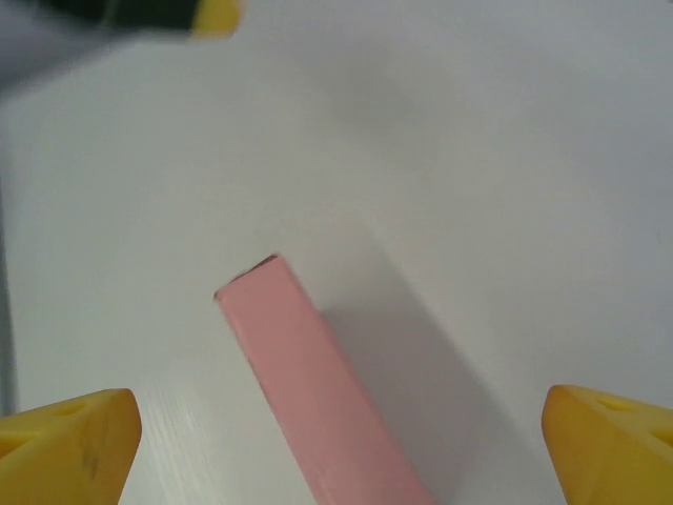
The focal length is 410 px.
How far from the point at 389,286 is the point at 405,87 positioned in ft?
0.71

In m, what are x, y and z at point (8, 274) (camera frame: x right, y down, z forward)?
(-0.304, 0.020, 0.374)

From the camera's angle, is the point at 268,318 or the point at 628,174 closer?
the point at 268,318

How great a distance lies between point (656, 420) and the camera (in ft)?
0.24

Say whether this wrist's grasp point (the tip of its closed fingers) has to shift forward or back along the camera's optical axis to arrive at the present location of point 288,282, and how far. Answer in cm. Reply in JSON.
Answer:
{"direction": "forward", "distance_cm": 11.7}

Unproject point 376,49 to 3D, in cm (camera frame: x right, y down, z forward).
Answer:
(4.1, -21.9, 44.4)

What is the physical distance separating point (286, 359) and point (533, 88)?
13.69 inches

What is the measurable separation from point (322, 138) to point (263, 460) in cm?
27.8

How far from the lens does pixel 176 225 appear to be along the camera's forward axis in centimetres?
37.1

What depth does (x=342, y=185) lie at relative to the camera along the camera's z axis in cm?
36.4

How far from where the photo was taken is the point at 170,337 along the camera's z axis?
319mm

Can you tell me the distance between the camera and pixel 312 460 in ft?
0.56

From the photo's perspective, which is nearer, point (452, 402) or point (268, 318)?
point (268, 318)

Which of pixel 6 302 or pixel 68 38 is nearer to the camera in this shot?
pixel 6 302

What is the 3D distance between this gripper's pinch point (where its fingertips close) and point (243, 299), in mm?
126

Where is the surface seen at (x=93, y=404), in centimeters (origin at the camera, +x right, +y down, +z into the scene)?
(-4.9, 3.1, 8.2)

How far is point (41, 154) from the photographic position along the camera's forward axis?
1.467 feet

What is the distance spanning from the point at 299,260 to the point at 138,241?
6.02 inches

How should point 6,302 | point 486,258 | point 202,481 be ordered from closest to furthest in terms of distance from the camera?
point 202,481 < point 486,258 < point 6,302

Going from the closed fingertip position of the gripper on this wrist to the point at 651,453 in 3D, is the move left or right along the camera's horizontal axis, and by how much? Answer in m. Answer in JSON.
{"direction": "right", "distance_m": 0.048}

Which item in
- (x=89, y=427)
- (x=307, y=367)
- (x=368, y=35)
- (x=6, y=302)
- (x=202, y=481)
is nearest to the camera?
(x=89, y=427)

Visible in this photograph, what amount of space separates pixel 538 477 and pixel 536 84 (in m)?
0.33

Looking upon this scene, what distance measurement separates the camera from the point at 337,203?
0.36m

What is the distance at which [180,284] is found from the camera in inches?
13.42

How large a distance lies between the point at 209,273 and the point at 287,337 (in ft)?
0.55

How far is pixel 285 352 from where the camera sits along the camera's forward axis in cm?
19.4

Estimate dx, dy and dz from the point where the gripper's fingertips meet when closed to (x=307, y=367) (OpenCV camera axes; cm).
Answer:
(-1.5, 1.8, 9.6)
